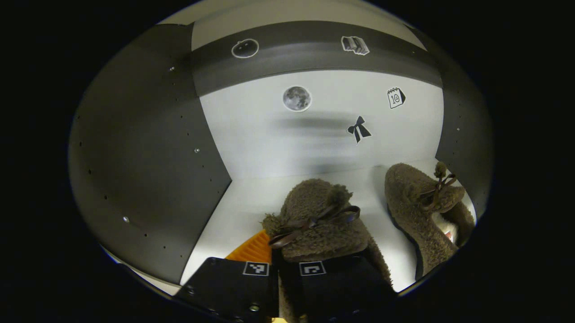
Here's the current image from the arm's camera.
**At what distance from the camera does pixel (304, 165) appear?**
248 mm

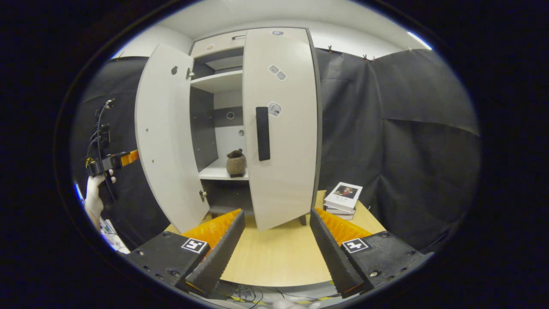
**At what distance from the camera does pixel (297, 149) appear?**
442 mm

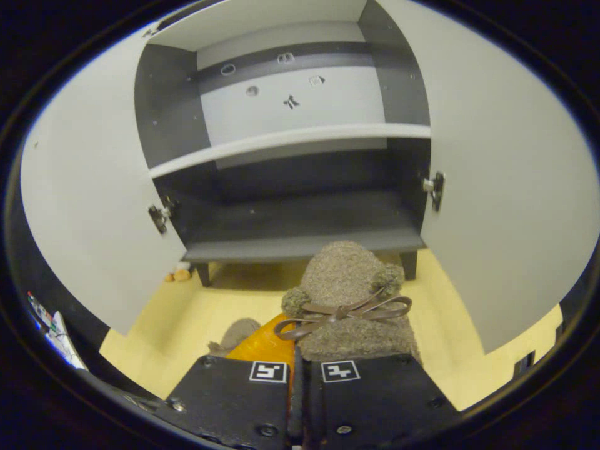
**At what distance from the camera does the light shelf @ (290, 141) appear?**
232 mm

